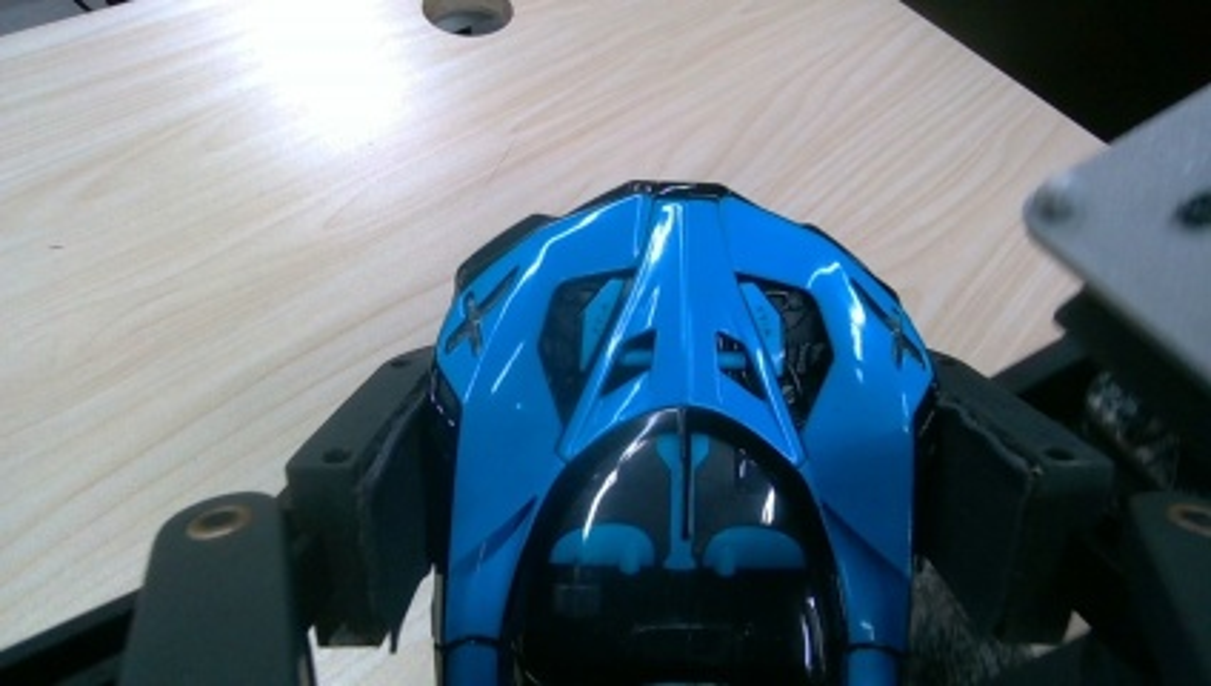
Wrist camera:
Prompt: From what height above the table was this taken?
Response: The camera is at 8.7 inches.

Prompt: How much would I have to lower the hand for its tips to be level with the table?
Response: I'd estimate 4.7 inches.

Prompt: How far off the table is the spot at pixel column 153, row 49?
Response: Its height is 0.0 inches.

